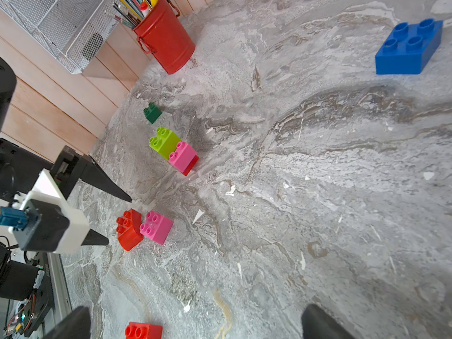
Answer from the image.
[request] Give the horizontal direction the small lego assembly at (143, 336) has to move in to be centred in the image.
[reply] Right.
[request] To bring the blue brick at (406, 50) to the lime green brick at (163, 142), is the motion to the right or to the left in the image?
[reply] Left.
[request] Hey, quick question: would the lime green brick at (163, 142) be narrow enough for the gripper if the fingers open to 70 mm? (Y/N)
[reply] Y.
[request] Against the lime green brick at (163, 142) as a reference, what is the depth of the blue brick at (406, 50) relative to the camera? Answer farther or closer.
[reply] Closer.
[request] In the wrist camera image, does the pink brick at (183, 156) need to be moved right or left to be at the blue brick at (406, 50)?
[reply] Right.
[request] To get the pink brick at (183, 156) over to the blue brick at (406, 50), would it have to move closer to the camera or farther from the camera?
[reply] Closer.
[request] Which vertical direction in the frame gets the small lego assembly over to the pink brick at (183, 156)?
[reply] Up.
[request] Considering only the image's vertical axis, to reach the blue brick at (406, 50), which way does the pink brick at (183, 156) need to move?
[reply] Up.
